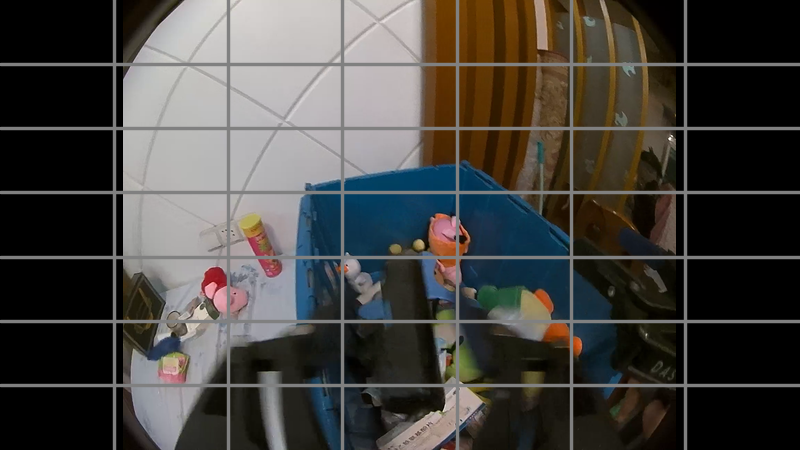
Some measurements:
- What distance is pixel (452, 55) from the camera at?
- approximately 45 cm
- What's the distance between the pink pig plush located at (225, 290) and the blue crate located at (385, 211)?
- approximately 53 cm
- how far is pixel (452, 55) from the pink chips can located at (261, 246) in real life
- approximately 80 cm
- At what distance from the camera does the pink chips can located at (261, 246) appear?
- approximately 53 cm
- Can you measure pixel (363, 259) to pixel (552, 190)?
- approximately 122 cm
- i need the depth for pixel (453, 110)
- approximately 56 cm
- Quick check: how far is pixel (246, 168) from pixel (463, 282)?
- approximately 73 cm
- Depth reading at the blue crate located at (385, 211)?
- approximately 53 cm
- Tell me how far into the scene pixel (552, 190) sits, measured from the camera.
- approximately 106 cm
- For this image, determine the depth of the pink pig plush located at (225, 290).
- approximately 46 cm
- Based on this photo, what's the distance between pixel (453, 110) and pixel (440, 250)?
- approximately 43 cm
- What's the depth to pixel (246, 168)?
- approximately 50 cm
